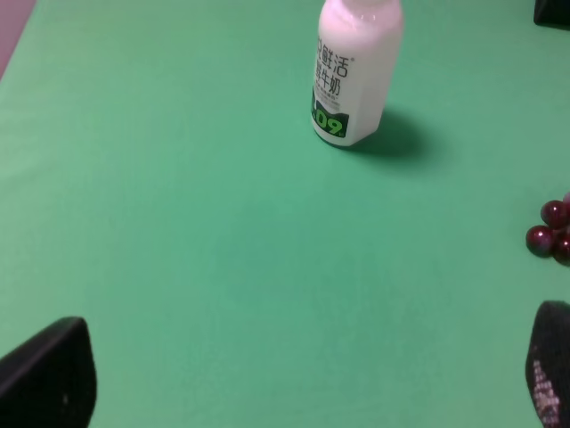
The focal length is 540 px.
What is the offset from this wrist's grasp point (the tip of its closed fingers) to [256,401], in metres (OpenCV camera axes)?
(-0.024, 0.083, 0.209)

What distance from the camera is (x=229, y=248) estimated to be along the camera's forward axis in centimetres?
38.6

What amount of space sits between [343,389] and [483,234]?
0.158 meters

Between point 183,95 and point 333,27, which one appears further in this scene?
point 183,95

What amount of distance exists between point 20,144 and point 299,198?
222mm

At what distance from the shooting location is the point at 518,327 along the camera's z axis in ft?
1.202

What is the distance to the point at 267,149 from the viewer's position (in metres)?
0.433

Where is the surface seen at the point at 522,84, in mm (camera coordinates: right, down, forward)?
(206, -118, 485)

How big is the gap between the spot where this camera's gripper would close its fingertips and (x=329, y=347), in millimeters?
236

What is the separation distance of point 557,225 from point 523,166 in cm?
6.8

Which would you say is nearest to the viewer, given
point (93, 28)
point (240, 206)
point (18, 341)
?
point (18, 341)

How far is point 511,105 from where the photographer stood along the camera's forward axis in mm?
471

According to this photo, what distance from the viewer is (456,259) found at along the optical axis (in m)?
0.390

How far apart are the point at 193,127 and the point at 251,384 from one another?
21.3cm

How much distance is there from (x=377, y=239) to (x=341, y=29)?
147mm

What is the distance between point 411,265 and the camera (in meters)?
0.386

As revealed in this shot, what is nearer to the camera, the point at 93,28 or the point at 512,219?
the point at 512,219

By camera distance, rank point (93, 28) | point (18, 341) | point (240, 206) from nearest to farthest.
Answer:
point (18, 341) < point (240, 206) < point (93, 28)

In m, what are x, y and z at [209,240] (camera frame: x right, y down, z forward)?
(-0.058, 0.016, 0.388)

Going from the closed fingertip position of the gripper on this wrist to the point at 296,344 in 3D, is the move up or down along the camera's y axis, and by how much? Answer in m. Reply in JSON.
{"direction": "down", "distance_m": 0.053}

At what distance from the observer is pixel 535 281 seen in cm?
38.5

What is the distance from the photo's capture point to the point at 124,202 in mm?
402

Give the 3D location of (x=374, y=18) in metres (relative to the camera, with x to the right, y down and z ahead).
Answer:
(0.052, -0.123, 0.338)

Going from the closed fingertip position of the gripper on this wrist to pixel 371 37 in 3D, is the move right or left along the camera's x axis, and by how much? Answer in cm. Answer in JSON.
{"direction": "right", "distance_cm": 4.8}

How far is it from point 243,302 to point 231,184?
0.098 m

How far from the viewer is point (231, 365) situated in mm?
343
